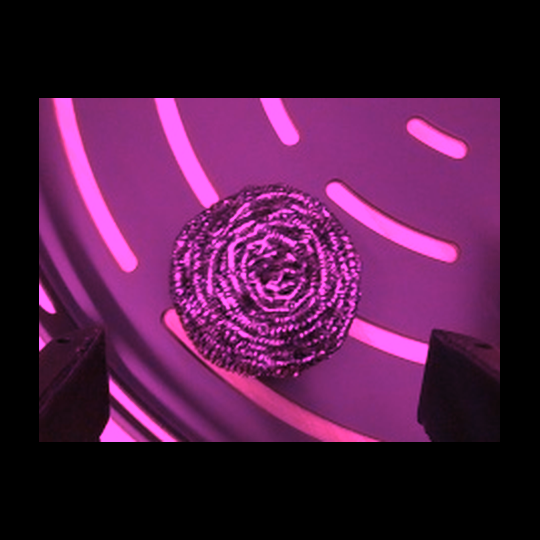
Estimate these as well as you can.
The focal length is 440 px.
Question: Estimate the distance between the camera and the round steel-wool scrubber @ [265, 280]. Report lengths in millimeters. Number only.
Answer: 131

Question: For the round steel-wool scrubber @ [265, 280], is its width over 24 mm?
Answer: yep

